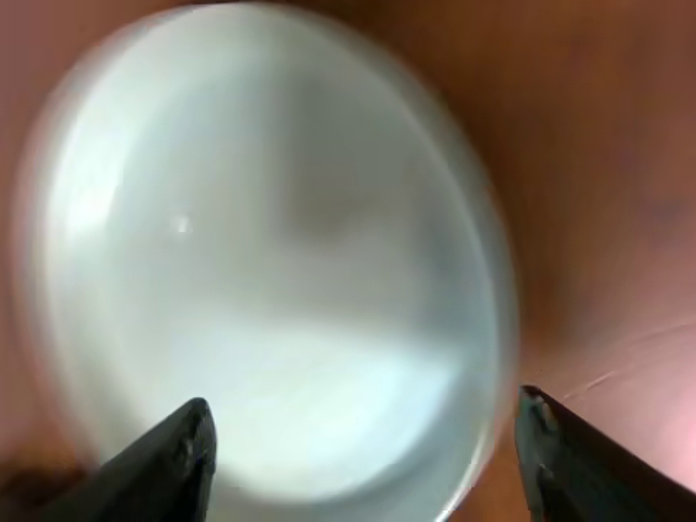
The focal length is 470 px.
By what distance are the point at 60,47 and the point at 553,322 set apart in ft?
0.738

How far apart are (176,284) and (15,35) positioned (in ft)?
0.479

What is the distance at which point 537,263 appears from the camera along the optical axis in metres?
0.126

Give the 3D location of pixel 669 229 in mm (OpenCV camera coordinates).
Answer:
(77, -8, 112)

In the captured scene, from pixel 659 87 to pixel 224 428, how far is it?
17.9cm

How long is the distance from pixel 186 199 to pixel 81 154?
0.052m

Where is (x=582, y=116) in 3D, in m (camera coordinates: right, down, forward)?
(0.058, -0.036, 0.116)

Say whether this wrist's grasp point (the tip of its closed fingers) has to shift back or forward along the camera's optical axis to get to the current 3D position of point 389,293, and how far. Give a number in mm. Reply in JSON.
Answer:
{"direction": "forward", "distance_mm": 51}

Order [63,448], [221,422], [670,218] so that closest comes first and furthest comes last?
1. [670,218]
2. [221,422]
3. [63,448]

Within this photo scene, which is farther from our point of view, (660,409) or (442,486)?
(442,486)

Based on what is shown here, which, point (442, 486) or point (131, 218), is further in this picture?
point (131, 218)

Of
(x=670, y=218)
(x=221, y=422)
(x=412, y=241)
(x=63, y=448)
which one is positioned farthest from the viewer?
(x=63, y=448)

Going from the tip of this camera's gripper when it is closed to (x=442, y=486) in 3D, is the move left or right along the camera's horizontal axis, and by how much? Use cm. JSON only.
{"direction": "right", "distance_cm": 2.9}

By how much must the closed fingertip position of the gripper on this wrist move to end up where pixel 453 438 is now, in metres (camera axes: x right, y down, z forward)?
(0.032, 0.020, 0.048)

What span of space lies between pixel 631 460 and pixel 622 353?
0.064m

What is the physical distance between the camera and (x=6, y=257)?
246mm

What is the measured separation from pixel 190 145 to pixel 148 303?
6.9 centimetres

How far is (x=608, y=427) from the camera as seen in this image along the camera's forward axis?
4.87 inches

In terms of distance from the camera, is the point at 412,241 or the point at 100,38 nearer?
the point at 412,241

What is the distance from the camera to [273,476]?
17.8 cm

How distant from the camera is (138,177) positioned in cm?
18.4

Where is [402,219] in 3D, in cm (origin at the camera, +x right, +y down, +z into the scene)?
(1.6, -1.2, 14.0)

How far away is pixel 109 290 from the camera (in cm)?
20.2

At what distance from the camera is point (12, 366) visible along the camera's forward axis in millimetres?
257

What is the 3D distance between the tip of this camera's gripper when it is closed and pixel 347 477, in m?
0.079

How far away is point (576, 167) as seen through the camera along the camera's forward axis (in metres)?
0.118

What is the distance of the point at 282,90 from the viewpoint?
0.151 meters
